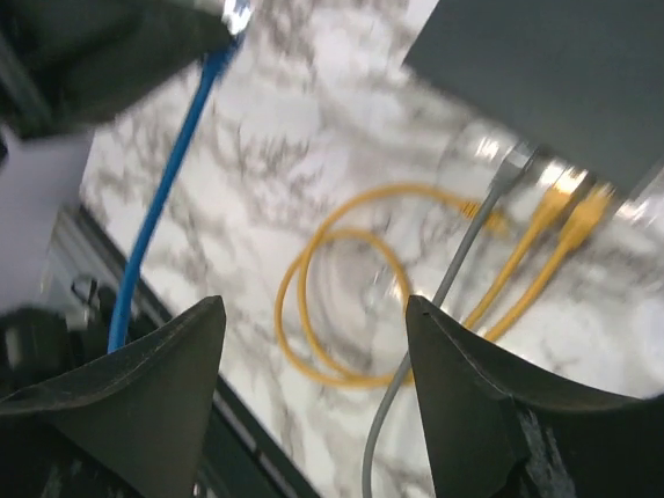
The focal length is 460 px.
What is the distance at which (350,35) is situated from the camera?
353mm

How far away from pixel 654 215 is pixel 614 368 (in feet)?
0.264

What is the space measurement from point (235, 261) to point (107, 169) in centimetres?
30.0

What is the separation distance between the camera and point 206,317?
0.412ft

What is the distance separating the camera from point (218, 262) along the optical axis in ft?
1.458

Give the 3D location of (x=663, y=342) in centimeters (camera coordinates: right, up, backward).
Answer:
(16.2, -4.6, -22.1)

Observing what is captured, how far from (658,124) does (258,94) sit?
316mm

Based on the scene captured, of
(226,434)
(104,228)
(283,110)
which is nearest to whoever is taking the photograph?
(283,110)

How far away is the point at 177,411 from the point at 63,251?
68.5cm

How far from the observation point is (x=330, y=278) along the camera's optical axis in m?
0.355

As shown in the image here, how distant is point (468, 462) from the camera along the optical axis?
0.082 m

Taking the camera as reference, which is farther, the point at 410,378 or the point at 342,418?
the point at 342,418

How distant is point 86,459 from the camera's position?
6.5 cm

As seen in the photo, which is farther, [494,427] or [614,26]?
[614,26]

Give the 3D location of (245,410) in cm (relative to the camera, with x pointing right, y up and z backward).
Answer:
(-7.8, -14.6, -41.0)

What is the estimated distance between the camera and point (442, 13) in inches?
10.88

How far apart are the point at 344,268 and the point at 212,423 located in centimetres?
21.8

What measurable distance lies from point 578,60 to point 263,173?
0.261 metres

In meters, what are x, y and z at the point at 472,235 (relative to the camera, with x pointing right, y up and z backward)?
(0.082, 0.008, -0.267)

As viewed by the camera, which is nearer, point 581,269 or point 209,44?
point 209,44

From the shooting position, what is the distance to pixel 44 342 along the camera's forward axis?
0.433 meters

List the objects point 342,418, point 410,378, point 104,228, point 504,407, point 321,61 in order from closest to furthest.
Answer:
point 504,407 < point 410,378 < point 342,418 < point 321,61 < point 104,228

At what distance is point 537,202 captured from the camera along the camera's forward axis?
0.855 feet
